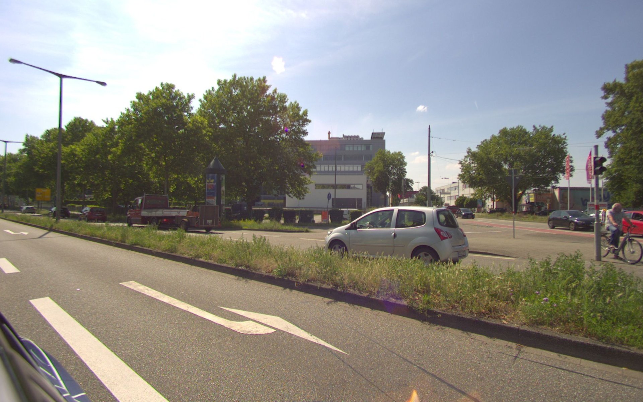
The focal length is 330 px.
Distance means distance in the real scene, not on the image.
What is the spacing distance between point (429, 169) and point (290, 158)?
52.4 ft

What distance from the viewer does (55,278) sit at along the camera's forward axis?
675 centimetres

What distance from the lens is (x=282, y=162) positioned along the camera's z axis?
39.2m

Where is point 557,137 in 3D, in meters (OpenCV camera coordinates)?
(55.86, -13.96, 77.52)

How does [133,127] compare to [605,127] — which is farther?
[605,127]

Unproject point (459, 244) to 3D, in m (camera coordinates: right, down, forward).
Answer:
(2.86, 0.86, 6.68)

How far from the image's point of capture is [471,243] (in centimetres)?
655

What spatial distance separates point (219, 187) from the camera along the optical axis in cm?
2593

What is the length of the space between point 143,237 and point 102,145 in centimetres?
3615

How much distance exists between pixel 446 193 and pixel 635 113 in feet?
98.5

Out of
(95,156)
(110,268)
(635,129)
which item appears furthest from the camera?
(635,129)

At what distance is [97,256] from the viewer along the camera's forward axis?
31.8 ft

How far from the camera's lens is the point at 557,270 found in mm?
8158

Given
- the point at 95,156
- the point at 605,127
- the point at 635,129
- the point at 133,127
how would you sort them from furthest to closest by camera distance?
the point at 605,127, the point at 635,129, the point at 95,156, the point at 133,127

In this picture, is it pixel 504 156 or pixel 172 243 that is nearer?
pixel 172 243

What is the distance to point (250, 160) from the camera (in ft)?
108

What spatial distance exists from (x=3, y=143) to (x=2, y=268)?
5123cm

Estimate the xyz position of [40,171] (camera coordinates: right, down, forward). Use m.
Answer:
(-39.88, -3.96, 48.17)

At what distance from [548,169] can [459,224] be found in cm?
8715

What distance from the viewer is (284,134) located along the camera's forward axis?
3610cm

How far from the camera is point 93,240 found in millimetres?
13183

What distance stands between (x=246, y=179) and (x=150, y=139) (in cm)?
871

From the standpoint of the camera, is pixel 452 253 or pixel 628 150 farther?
pixel 628 150
